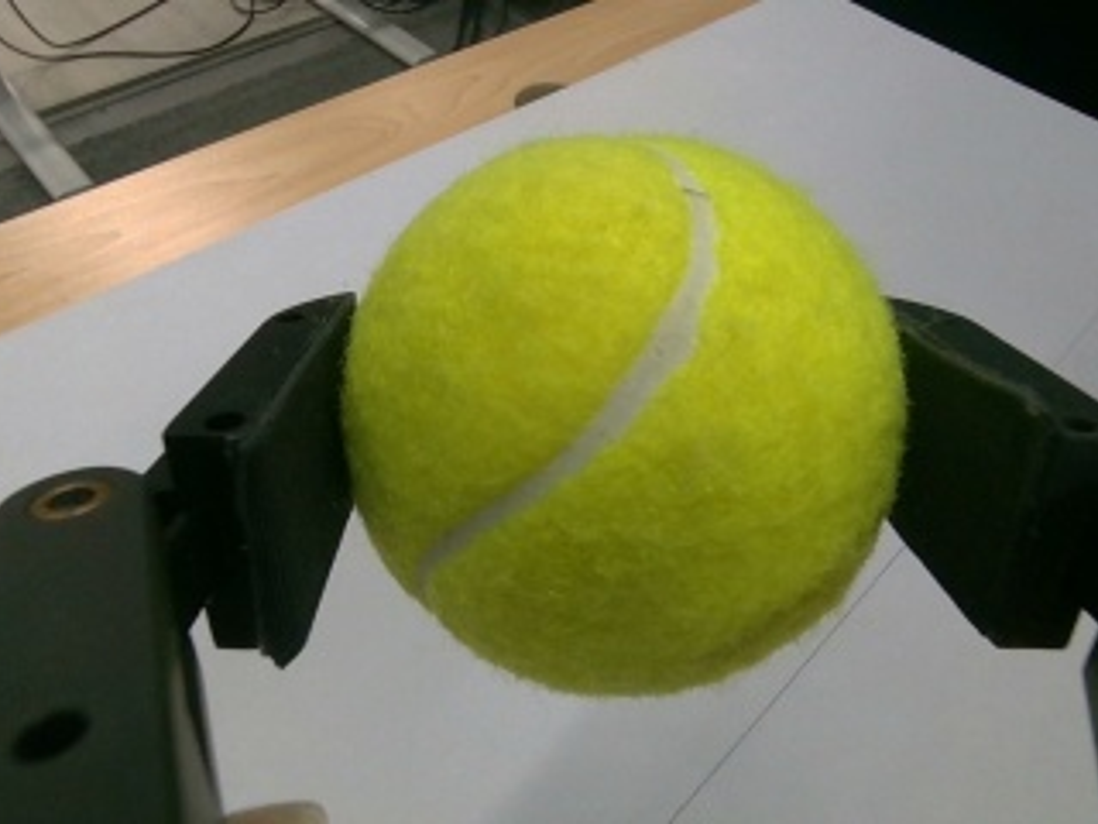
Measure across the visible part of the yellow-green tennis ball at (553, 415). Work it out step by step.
Actual size ≈ 6.6 cm
Edges: (344, 415), (904, 415)
Apparent size = 904 - 344 = 560 px
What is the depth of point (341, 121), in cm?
44.6
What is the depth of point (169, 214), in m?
0.384
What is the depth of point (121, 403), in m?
0.284
